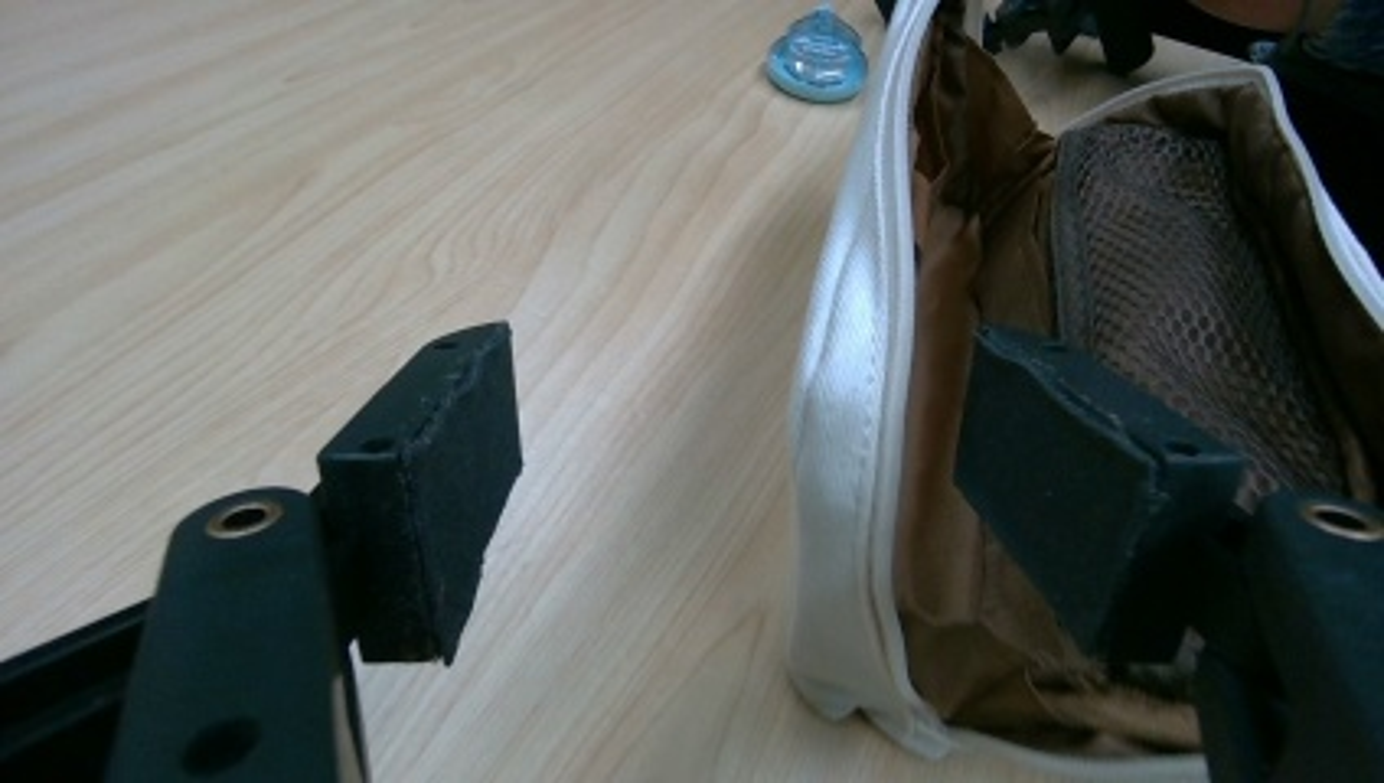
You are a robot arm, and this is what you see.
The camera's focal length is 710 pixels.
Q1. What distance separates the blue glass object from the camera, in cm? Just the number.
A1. 35.3

